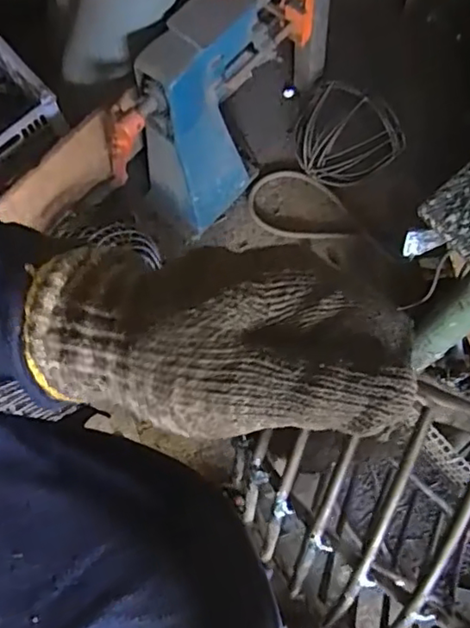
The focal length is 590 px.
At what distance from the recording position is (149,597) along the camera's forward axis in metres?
0.25

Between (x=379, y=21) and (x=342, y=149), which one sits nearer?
(x=342, y=149)

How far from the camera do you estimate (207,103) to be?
1.17 meters

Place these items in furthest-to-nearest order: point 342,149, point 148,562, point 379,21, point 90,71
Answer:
1. point 379,21
2. point 342,149
3. point 90,71
4. point 148,562

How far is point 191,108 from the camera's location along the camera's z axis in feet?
3.77

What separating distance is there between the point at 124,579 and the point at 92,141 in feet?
3.68

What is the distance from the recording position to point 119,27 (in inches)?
43.73

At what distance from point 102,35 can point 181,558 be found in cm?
108.6

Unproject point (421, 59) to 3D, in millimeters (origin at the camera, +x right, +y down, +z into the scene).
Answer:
(521, -702, 1662)

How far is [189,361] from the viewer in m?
0.21

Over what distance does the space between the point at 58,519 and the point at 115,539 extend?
0.03m

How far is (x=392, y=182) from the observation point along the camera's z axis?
1.50 m

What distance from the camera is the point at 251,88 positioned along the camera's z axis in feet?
5.00

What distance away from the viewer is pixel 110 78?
1.22 meters

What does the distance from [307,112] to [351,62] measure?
1.518 feet

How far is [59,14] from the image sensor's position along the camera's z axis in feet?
4.83

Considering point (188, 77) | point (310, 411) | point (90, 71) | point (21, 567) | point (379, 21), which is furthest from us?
point (379, 21)

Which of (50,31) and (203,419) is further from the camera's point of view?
(50,31)

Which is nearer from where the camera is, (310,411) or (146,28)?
(310,411)

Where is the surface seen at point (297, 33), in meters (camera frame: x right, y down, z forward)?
(0.126, -0.538, 1.184)

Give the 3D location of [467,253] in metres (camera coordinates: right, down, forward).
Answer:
(0.167, -0.043, 0.414)

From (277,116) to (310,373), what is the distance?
139.9 cm

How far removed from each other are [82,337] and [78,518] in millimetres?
86
